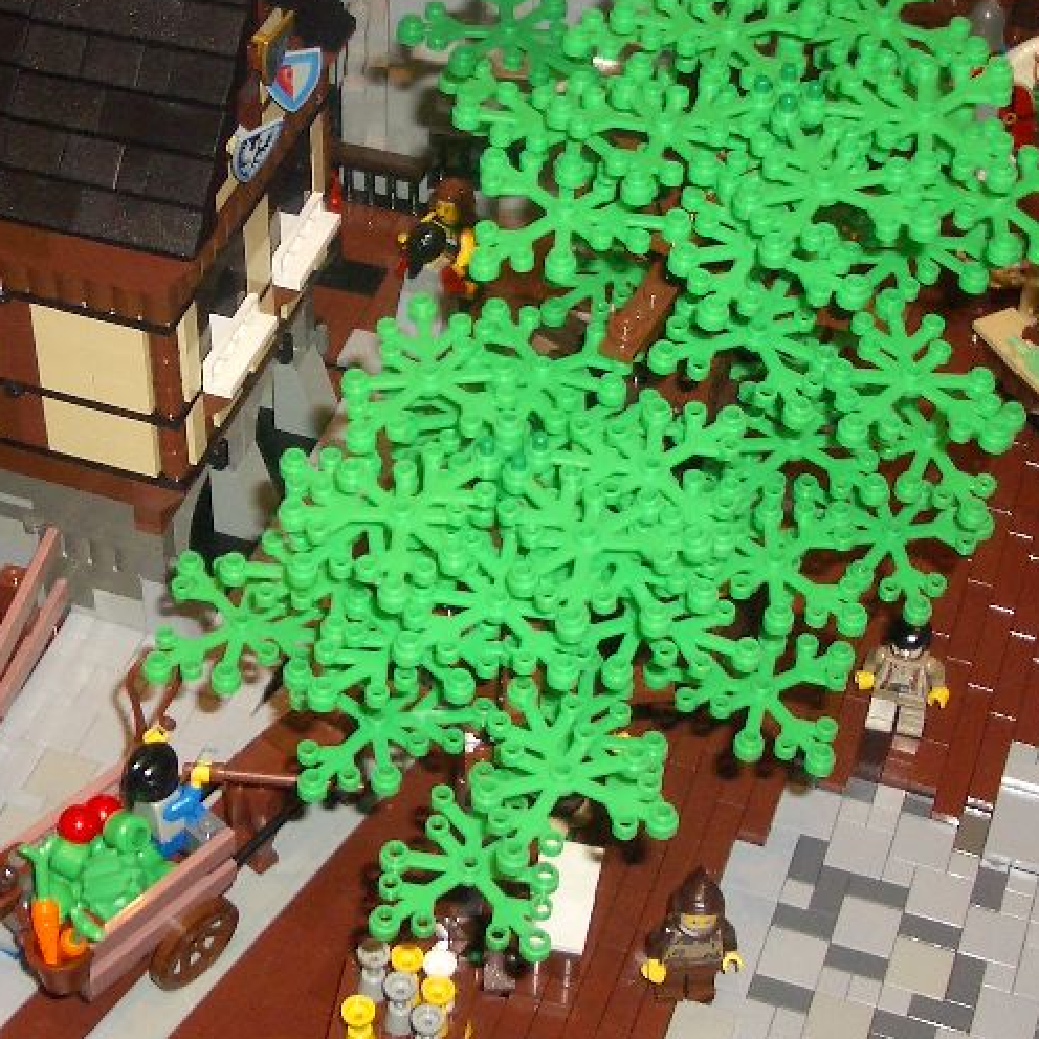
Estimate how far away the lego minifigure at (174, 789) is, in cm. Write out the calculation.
Endpoints: (134, 751), (200, 845)
Actual size ≈ 3.0 cm
Size in pixels = √((200 − 134)² + (845 − 751)²) = 115 px
Focal length ≈ 2440 px
Depth = focal length × actual size / size in pixels = 2440 × 3.0 / 115 = 63.7 cm
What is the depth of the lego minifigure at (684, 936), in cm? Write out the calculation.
Endpoints: (715, 877), (654, 988)
Actual size ≈ 3.3 cm
Size in pixels = √((715 − 654)² + (988 − 877)²) = 127 px
Depth = focal length × actual size / size in pixels = 2440 × 3.3 / 127 = 63.4 cm
